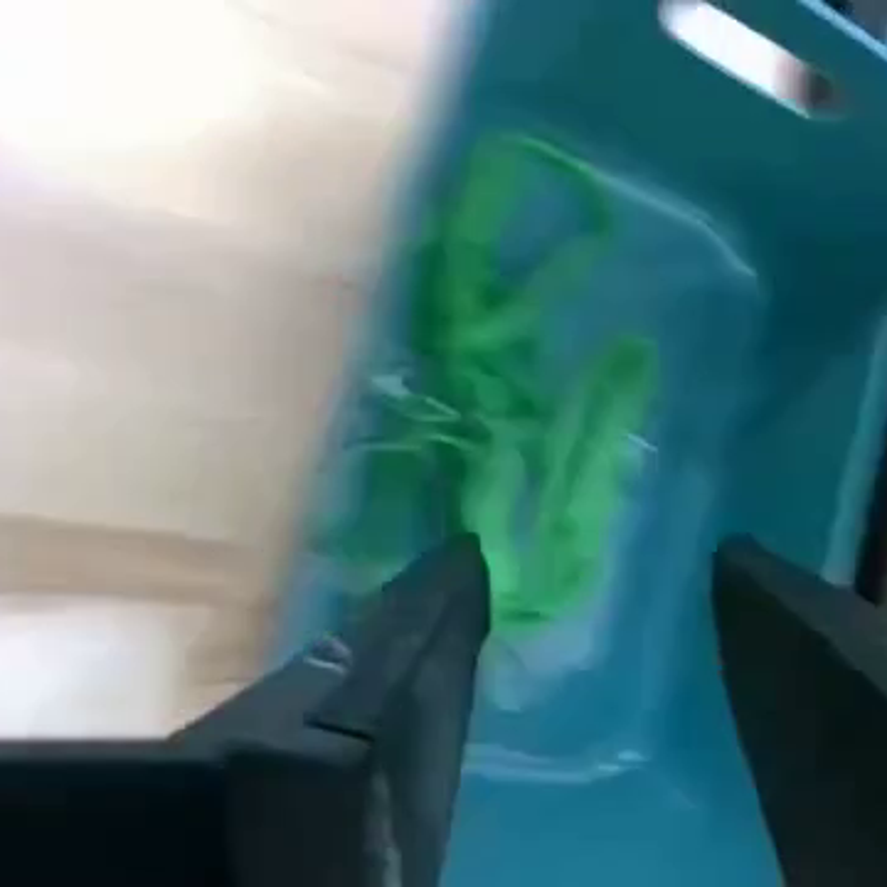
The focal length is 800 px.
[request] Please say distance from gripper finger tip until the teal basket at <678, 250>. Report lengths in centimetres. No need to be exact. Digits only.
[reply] 16
